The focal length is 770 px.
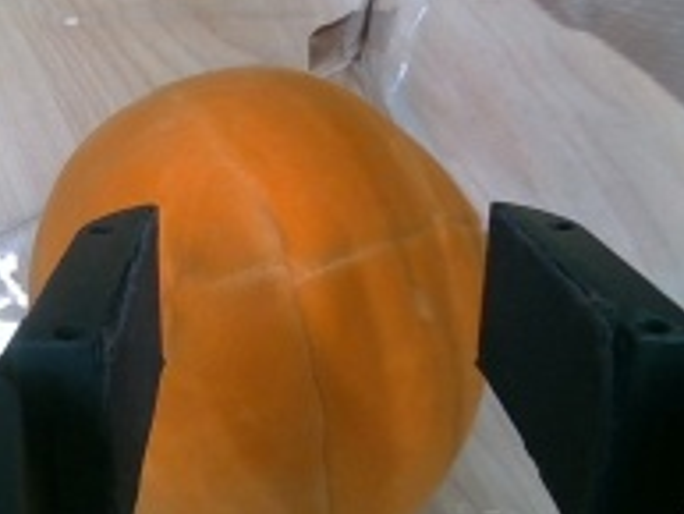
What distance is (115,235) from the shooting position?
0.093 m

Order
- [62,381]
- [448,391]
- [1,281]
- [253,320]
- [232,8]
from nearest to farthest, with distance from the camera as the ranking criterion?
[62,381], [253,320], [448,391], [1,281], [232,8]

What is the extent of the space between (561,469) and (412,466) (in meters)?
0.078

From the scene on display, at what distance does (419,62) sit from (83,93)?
0.123 m

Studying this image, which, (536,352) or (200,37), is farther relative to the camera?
(200,37)

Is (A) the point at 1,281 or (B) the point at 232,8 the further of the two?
(B) the point at 232,8

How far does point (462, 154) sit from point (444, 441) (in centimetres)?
13.7

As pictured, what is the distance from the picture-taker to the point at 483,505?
0.263 meters

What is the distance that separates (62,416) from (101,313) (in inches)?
0.41

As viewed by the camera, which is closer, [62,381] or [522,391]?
[62,381]

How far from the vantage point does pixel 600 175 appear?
0.283 m

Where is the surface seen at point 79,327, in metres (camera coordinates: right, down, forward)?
(-0.025, 0.007, 0.072)

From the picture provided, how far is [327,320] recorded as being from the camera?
14.6cm

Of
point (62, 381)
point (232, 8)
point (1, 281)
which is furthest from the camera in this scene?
point (232, 8)

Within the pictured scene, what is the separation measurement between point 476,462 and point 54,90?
0.642 ft

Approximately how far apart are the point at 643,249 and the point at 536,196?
4.0 centimetres

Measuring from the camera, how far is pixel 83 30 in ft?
0.892

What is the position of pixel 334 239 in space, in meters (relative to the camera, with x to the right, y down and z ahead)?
(-0.002, -0.003, 0.145)

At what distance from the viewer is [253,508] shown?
0.152 meters

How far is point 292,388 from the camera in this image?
146 mm

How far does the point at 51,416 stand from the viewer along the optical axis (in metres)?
0.070

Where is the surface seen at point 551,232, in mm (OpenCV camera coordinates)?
(25, -3, 96)

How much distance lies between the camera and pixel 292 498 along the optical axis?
0.153 m
